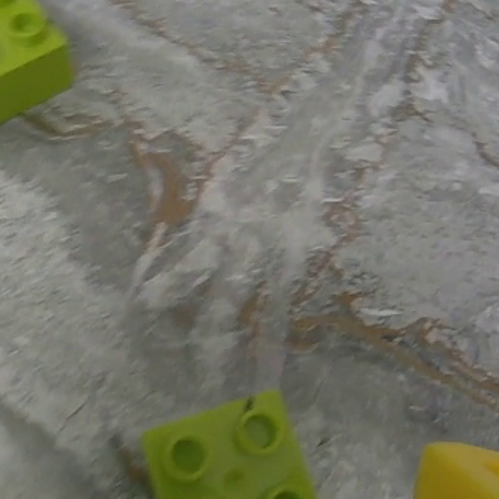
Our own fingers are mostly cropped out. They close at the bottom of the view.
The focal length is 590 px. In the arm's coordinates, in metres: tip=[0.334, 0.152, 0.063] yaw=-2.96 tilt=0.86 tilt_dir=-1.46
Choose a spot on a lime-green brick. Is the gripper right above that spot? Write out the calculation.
Lime-green brick: pixel (236, 487)
Going straight down, the gripper lands at: (178, 484)
Gap right in the image ~ 0.012 m
Gap up in the image ~ 0.000 m
Image right, in the arm's axes = (cos(yaw), sin(yaw)) = (cos(-2.96), sin(-2.96)) = (-0.984, -0.181)
Image up, in the arm's axes = (-sin(yaw), cos(yaw)) = (0.181, -0.984)
Move = gap right * image right + gap up * image up = 0.012 * (-0.984, -0.181) + 0.000 * (0.181, -0.984) = (-0.012, -0.002) m
New position = tip + move = (0.334, 0.152) + (-0.012, -0.002) = (0.322, 0.150) m
Distance to move = sqrt((-0.012)**2 + (-0.002)**2) = 0.012 m
Lined up (within 0.02 m)? 0.012 < 0.02, so yes
